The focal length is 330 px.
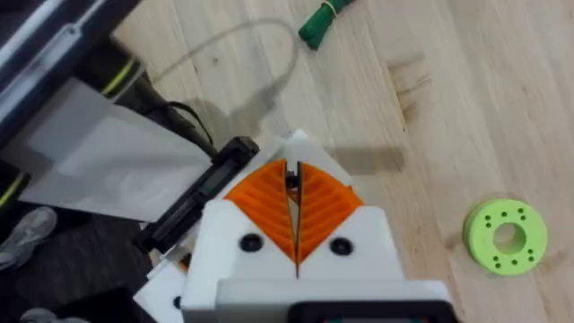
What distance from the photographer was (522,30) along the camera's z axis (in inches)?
15.64

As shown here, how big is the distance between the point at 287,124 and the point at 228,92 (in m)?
0.085

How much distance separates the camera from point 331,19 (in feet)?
1.304

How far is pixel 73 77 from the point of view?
0.118 meters

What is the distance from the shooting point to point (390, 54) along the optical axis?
40.4 cm

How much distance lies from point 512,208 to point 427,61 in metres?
0.200

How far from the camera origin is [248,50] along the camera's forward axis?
1.351ft

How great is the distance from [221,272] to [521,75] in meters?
0.436

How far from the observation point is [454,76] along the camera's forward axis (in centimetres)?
40.1

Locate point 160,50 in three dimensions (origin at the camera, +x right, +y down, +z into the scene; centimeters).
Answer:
(-16.6, -13.5, 41.8)

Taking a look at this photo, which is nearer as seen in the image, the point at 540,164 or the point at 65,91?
the point at 65,91

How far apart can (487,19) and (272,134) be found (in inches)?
11.71

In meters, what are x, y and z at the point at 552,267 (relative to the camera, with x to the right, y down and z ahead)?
(0.319, 0.135, 0.400)

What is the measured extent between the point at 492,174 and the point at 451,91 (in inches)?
4.49

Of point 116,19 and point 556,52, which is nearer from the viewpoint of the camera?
point 116,19

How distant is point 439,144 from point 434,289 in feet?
1.088

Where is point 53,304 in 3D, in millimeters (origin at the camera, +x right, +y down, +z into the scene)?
(-879, 548, 1215)

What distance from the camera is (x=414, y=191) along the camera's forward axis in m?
0.405

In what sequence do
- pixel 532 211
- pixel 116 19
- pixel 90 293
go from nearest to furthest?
pixel 116 19
pixel 532 211
pixel 90 293

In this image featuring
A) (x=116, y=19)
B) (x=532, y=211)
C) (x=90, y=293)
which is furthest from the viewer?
(x=90, y=293)

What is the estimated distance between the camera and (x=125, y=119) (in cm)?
15.3

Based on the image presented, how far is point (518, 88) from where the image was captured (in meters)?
0.398
